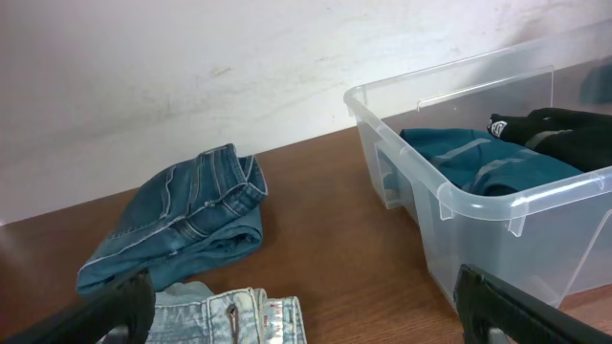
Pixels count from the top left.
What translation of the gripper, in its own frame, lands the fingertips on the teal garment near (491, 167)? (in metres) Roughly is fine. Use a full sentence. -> The TCP reaches the teal garment near (491, 167) after a tool-frame translation of 0.17 metres right, 0.05 metres down and 0.18 metres forward.
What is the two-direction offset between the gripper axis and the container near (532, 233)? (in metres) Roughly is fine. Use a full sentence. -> To line the gripper up with the container near (532, 233) in its own frame, it should move 0.13 metres right and 0.04 metres down.
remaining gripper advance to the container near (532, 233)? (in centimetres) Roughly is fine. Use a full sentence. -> Along where the gripper points, the separation between its tips and the container near (532, 233) is 8 centimetres.
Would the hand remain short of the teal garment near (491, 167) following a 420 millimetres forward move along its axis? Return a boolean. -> False
